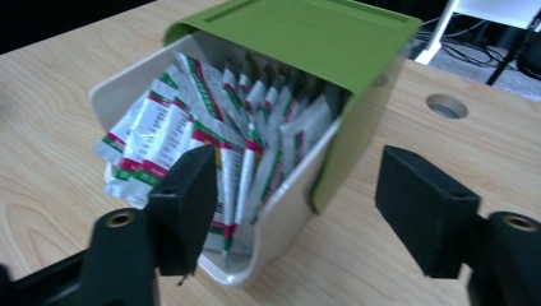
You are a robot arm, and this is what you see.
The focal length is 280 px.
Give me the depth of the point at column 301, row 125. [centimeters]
The point at column 301, row 125 sits about 16.7 cm away.

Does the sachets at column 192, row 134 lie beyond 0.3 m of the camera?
no

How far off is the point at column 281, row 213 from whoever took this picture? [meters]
It's 0.142 m away.

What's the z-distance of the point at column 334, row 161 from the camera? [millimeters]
174 mm.

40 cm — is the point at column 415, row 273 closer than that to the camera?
yes

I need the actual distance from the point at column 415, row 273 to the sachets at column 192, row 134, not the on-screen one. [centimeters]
Straight line: 19.3 cm.

